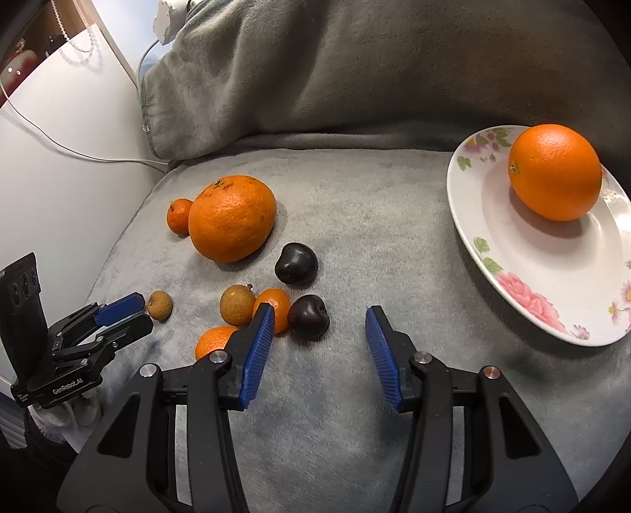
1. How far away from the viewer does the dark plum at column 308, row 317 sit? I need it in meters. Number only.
0.127
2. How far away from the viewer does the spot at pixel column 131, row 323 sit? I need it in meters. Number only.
0.142
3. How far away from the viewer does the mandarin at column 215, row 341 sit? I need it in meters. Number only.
0.120
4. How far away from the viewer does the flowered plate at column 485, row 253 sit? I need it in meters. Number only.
0.102
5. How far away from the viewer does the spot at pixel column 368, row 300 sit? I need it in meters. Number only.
0.138
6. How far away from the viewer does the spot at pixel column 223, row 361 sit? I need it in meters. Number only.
0.071
